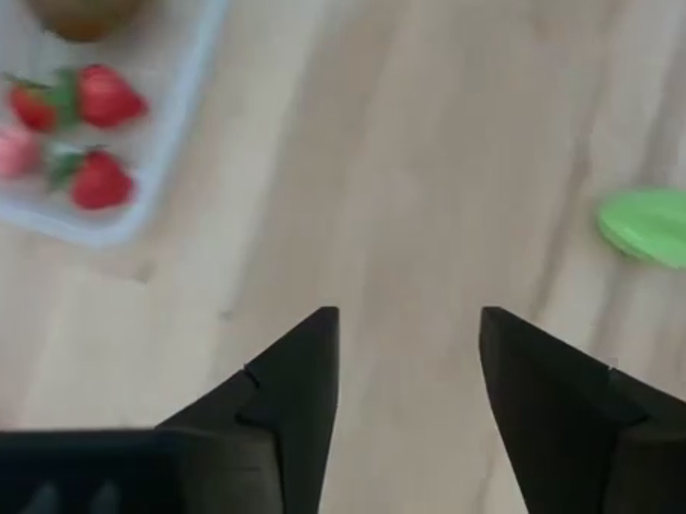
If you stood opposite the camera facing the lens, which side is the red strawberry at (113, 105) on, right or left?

right

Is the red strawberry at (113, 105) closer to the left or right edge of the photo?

left

